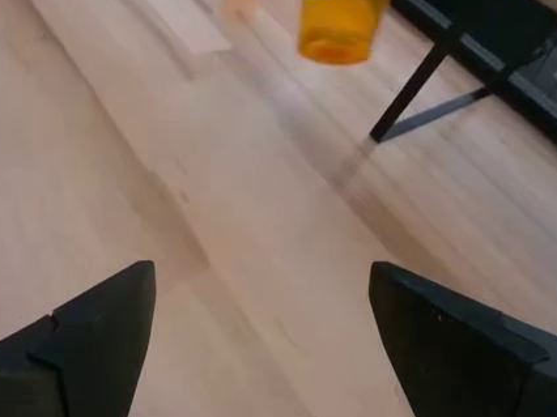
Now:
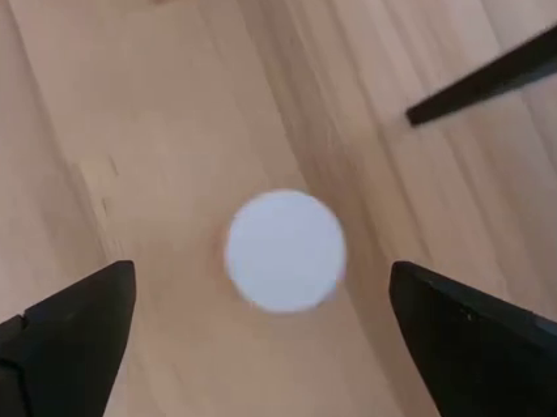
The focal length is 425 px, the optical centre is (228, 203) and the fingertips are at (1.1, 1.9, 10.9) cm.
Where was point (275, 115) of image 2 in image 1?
[289, 142]
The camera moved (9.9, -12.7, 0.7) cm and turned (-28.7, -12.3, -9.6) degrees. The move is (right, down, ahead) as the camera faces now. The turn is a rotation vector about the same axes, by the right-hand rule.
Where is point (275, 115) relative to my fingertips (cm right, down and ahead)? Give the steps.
Same point in image 1: (289, 142)
Lens distortion: small
Without the rotation = (289, 142) rotated by (28.7, 12.3, 9.6) degrees = (450, -104)
Parallax in y = -104 − 115 = -219 px
Pixels from centre = -104 − 203 = -307 px
Depth = (focal length × move down − pixels from centre × move ahead) / parallax = (425 × (-12.7) − (-307) × 0.7) / (-219) = (-5397.5 − (-214.9)) / (-219) = -5182.6 / (-219) = 23.7 cm
Right of the camera = (x − centre x) × depth / focal length = (275 − 228) × 23.7 / 425 = 2.6 cm
Down from the camera = (y − centre y) × depth / focal length = (115 − 203) × 23.7 / 425 = -4.9 cm
Offset = (right, down, depth) − fingertips = (2.6, -4.9, 23.7) − (1.1, 1.9, 10.9) = (1.5, -6.8, 12.8) cm
Would the fingertips close on that exact spot? no
